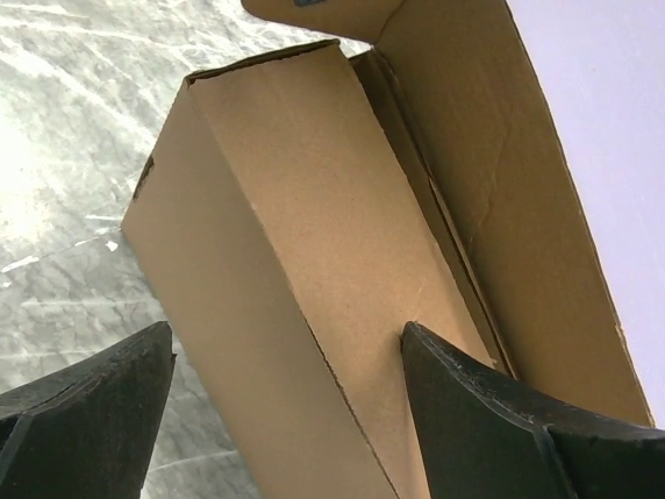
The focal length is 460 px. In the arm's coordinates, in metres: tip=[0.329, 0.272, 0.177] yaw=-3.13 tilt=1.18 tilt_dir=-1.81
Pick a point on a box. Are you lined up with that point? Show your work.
Box: pixel (328, 200)
Spot straight below the gripper: (285, 333)
Offset right in the picture ≈ 0.004 m
Offset up in the picture ≈ 0.040 m
Picture right, in the arm's axes = (cos(yaw), sin(yaw)) = (cos(-3.13), sin(-3.13)) = (-1.000, -0.012)
Picture up, in the arm's axes = (-sin(yaw), cos(yaw)) = (0.012, -1.000)
Move = offset right × picture right + offset up × picture up = 0.004 × (-1.000, -0.012) + 0.040 × (0.012, -1.000) = (-0.004, -0.040) m
Target = tip + move = (0.329, 0.272) + (-0.004, -0.040) = (0.325, 0.232) m
Distance to move = √((-0.004)² + (-0.040)²) = 0.040 m
Lined up (within 0.02 m)? 0.040 ≥ 0.02, so no
